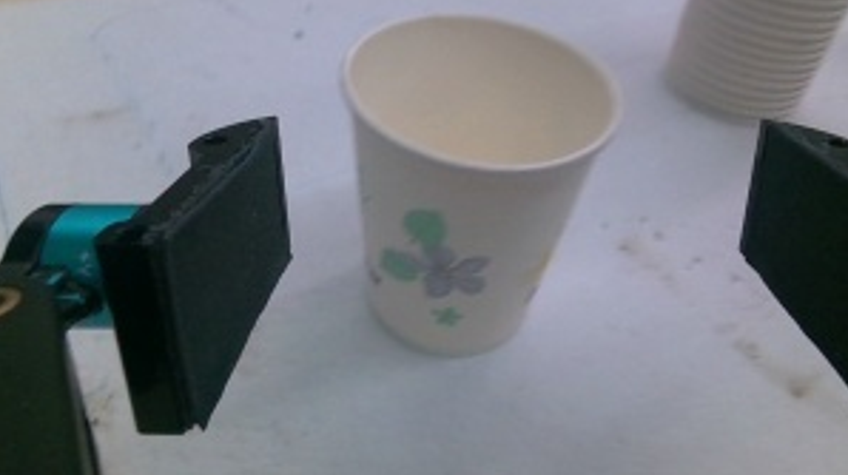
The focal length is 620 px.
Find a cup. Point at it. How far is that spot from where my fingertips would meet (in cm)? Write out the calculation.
Where the fingertips would meet: at (513, 188), depth ≈ 11.4 cm
Cup: at (485, 103), depth ≈ 18.6 cm
Forward = object depth − fingertip depth = 18.6 − 11.4 = 7.2 cm
Right of the fingertips ≈ -0.2 cm
Down from the fingertips ≈ -2.1 cm
Total distance = √(forward² + right² + down²) = √(7.2² + (-0.2)² + (-2.1)²) = 7.5 cm
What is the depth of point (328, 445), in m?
0.159
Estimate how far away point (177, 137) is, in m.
0.252
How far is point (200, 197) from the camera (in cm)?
7.6
